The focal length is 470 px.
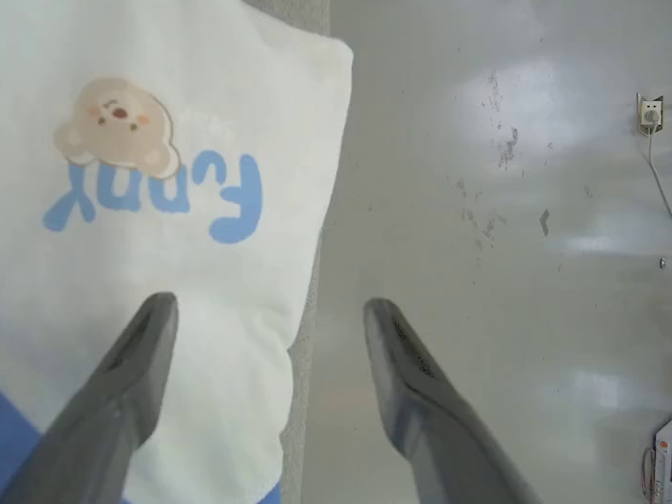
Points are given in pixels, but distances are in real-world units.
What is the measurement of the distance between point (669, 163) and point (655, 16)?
18.99 inches

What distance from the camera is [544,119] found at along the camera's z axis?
1.19 metres

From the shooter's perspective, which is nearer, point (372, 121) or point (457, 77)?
point (372, 121)

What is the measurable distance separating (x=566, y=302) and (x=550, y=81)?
0.53 meters

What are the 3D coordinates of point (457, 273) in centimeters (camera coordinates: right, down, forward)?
(22.8, 4.3, 96.6)

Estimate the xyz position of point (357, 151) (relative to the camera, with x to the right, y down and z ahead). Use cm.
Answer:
(3.2, -15.7, 76.8)

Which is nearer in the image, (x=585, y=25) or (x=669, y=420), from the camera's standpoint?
(x=585, y=25)

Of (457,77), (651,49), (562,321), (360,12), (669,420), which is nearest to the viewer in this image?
(360,12)

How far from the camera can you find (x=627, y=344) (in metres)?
1.57

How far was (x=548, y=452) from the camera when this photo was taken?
123.7 cm

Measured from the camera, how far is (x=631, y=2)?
156.3cm

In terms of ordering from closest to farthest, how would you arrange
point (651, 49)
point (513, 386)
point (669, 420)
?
1. point (513, 386)
2. point (651, 49)
3. point (669, 420)

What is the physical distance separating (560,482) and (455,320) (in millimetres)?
659

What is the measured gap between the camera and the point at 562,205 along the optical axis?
1.25 metres

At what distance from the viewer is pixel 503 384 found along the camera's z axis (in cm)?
108.0

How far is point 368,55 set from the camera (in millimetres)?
773

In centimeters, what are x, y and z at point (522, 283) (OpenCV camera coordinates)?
(40.3, 7.0, 112.5)

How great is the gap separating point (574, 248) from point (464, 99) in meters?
0.56

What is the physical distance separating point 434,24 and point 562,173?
559mm

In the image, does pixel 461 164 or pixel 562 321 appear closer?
pixel 461 164

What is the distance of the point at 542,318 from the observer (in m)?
1.19

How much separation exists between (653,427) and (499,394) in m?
1.05

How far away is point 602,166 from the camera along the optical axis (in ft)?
4.63
